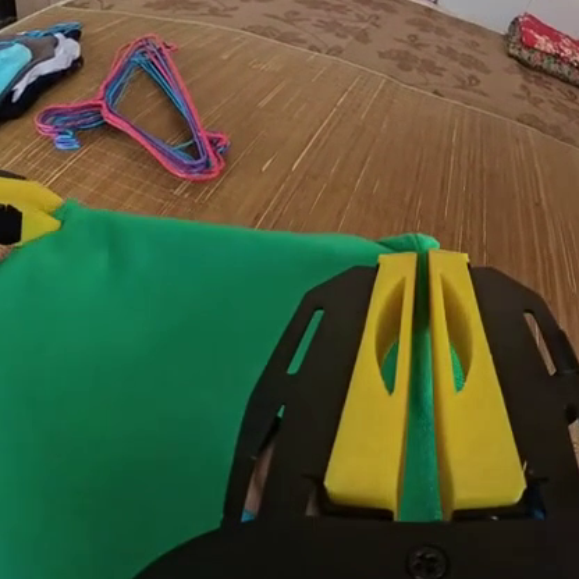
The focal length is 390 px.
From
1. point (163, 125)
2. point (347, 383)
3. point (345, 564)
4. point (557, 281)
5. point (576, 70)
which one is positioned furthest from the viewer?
point (576, 70)

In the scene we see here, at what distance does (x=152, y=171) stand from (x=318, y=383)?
553 mm

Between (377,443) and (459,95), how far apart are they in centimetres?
98.3

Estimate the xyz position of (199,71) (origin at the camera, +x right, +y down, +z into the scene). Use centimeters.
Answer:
(-21.3, -43.7, 75.3)

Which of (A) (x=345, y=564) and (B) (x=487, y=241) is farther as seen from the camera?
(B) (x=487, y=241)

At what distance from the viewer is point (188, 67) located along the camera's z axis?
2.506 ft

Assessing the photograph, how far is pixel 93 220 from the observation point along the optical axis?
250 mm

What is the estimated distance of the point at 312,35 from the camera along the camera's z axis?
937mm

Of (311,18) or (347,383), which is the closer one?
(347,383)

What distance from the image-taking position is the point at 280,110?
2.246 ft

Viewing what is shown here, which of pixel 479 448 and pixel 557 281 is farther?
pixel 557 281

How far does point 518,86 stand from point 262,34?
0.76m

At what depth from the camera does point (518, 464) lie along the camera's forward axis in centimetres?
5.6

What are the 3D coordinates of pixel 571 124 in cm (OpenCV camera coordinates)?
(75.3, -46.9, 81.8)

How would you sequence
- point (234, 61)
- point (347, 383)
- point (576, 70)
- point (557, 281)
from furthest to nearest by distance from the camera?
point (576, 70) > point (234, 61) > point (557, 281) > point (347, 383)

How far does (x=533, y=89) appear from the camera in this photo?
928mm

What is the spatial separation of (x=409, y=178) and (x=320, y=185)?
0.501ft

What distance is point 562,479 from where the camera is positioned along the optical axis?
50 millimetres

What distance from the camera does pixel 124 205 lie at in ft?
1.69

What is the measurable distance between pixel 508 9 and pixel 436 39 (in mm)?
555

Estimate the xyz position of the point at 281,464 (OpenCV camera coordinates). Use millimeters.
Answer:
(-3, 31, 69)

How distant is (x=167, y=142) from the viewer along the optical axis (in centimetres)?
59.8

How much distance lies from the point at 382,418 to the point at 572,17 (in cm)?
191.6
